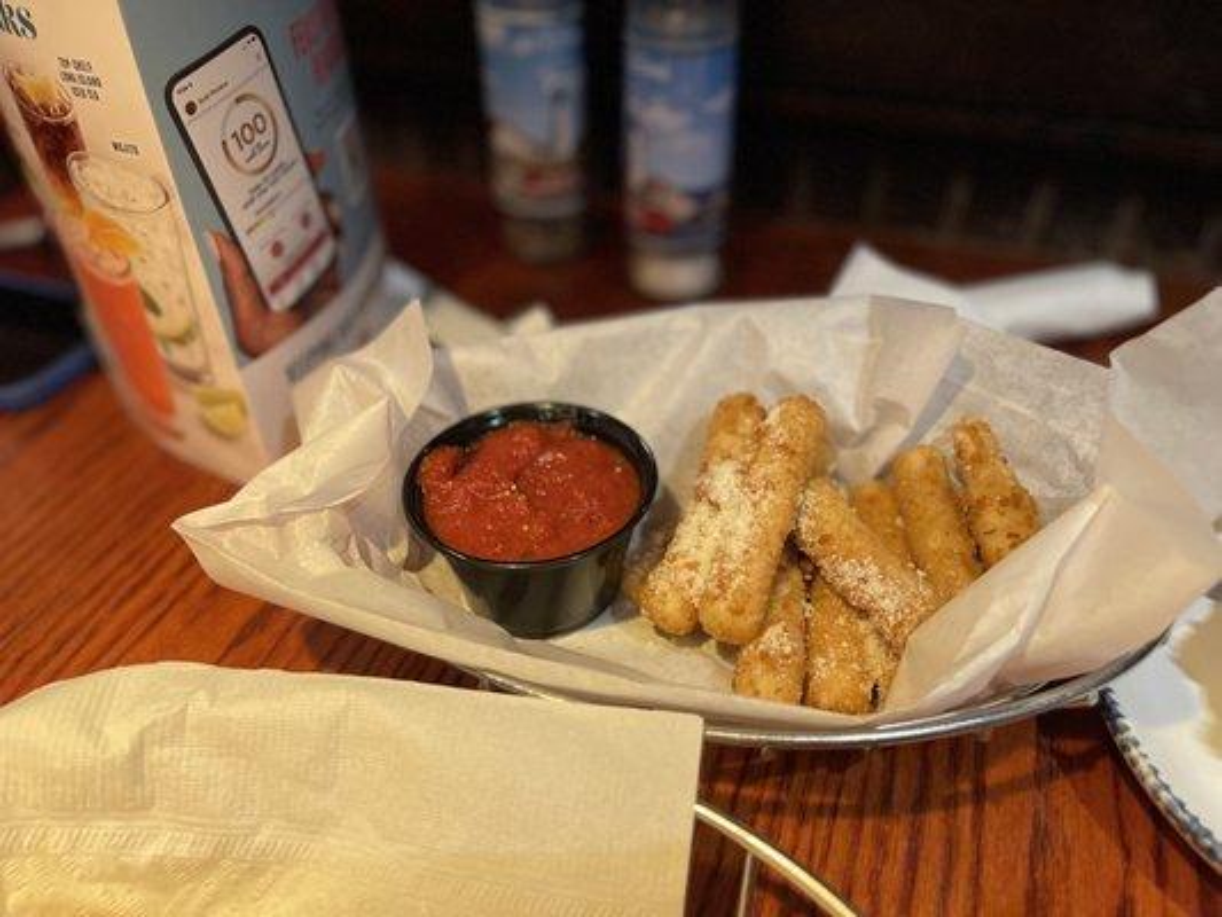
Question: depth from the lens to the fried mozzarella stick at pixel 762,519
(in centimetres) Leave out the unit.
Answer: 47.4

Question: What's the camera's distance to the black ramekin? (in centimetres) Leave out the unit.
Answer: 46.4

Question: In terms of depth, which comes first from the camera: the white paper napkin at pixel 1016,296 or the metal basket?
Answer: metal basket

